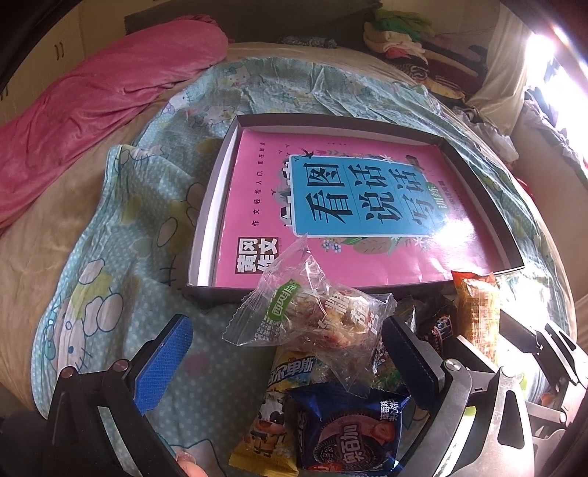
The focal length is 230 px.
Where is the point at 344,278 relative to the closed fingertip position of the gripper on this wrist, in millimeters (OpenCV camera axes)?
(39, -15, 29)

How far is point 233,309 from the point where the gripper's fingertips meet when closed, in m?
0.04

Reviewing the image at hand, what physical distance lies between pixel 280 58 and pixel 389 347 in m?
0.62

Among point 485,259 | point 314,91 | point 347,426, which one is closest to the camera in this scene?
point 347,426

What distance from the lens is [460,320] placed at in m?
0.11

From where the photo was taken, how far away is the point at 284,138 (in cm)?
25.3

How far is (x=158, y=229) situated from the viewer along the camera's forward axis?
0.18m

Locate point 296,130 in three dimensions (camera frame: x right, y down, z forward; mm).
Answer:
(9, -153, 259)

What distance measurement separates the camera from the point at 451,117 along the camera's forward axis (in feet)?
1.46

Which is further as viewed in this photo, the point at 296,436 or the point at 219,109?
the point at 219,109

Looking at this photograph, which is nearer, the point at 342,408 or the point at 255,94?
the point at 342,408

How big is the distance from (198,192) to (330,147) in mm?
162

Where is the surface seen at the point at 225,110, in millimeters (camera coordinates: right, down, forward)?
(-103, -227, 305)

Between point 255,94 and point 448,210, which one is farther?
point 255,94

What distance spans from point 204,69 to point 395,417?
0.92m

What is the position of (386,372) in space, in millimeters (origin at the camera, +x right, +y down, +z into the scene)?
(55, 68, 106)

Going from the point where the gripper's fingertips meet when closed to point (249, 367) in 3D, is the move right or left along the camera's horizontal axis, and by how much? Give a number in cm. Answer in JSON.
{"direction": "left", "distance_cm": 2.4}

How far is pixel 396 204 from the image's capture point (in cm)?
20.2

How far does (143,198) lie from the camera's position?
0.632 ft

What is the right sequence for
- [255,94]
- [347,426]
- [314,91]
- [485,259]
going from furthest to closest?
[314,91]
[255,94]
[485,259]
[347,426]

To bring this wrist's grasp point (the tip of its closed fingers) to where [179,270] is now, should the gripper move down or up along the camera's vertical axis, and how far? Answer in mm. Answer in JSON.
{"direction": "up", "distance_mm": 20}

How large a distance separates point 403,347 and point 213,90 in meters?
0.53

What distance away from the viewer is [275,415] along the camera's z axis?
0.306 ft

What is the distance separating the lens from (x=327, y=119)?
9.83 inches

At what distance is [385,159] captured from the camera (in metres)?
0.24

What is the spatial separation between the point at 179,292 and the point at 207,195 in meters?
0.08

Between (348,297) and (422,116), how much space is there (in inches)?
21.29
